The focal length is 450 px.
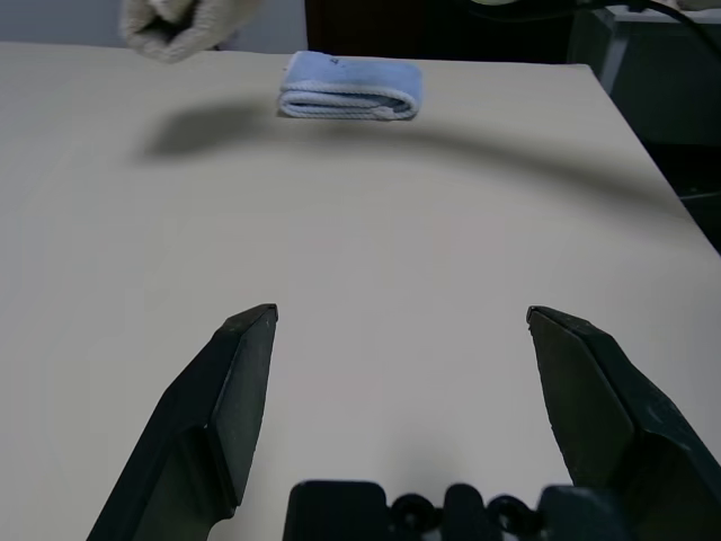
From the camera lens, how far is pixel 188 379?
85mm

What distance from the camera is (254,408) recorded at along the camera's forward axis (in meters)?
0.101

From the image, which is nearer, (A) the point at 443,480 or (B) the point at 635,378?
(B) the point at 635,378

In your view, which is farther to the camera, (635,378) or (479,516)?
(635,378)

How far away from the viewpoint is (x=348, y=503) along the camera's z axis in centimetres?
5.9

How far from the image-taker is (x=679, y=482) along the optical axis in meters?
0.065

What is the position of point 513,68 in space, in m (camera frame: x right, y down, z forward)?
(0.219, -0.301, 0.635)

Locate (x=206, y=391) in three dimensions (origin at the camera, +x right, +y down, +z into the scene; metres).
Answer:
(-0.029, 0.022, 0.082)

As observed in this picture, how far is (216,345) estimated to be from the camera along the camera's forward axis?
9.5 centimetres

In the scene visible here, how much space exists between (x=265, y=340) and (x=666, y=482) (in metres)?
0.087

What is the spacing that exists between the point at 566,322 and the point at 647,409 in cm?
3.1

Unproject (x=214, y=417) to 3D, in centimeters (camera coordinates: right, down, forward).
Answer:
(-2.6, 2.5, 7.7)

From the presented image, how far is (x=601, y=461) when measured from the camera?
0.259 feet

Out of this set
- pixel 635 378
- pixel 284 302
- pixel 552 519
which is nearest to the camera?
pixel 552 519

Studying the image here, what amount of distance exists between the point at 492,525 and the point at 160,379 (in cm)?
21.2

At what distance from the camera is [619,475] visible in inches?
2.93

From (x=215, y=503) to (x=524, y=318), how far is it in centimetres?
21.7

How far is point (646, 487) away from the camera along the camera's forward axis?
0.235ft

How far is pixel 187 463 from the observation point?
0.074 metres

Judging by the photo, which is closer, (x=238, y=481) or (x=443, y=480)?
(x=238, y=481)

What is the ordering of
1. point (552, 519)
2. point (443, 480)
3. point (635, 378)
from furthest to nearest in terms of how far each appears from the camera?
point (443, 480)
point (635, 378)
point (552, 519)

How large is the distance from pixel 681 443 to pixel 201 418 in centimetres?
7.7
